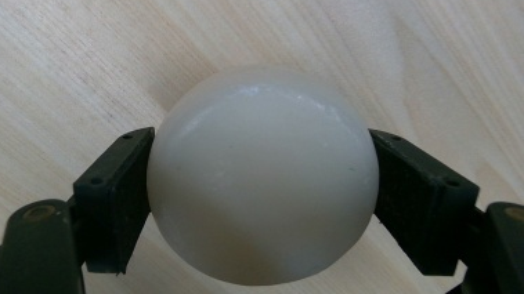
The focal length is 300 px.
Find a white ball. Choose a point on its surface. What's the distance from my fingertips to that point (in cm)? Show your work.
Where the fingertips would meet: pixel (253, 151), depth ~ 11.2 cm
White ball: pixel (262, 170), depth ~ 7.7 cm
Ahead = object depth - fingertip depth = 7.7 - 11.2 = -3.5 cm
Right of the fingertips ~ -0.1 cm
Down from the fingertips ~ 0.2 cm
Straight-line distance = sqrt(ahead**2 + right**2 + down**2) = sqrt((-3.5)**2 + (-0.1)**2 + 0.2**2) = 3.5 cm
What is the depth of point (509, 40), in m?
0.131
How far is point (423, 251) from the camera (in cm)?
7.1
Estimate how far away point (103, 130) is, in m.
0.131
